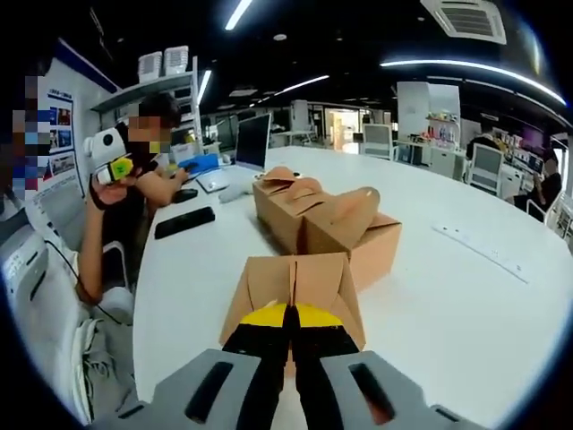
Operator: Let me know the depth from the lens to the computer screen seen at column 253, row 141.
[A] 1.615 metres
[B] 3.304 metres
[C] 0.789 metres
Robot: C
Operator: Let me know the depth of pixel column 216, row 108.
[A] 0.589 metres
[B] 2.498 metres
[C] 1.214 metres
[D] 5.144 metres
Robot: D
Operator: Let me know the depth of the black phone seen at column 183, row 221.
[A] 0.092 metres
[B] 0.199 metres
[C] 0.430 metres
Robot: C
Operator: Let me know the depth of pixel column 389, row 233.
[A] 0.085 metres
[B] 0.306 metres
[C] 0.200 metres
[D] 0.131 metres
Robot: C
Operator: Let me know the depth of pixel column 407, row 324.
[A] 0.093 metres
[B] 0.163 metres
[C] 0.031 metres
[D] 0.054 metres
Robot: B
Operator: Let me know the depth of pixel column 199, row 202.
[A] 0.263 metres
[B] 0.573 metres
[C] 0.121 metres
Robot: B
